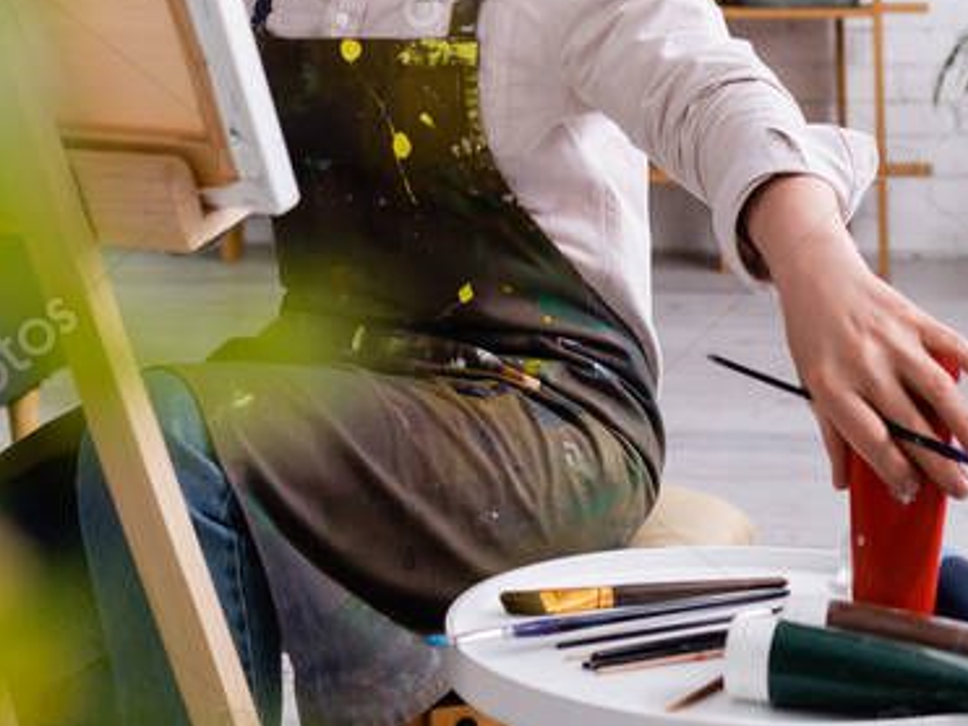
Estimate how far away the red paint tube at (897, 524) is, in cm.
122.1
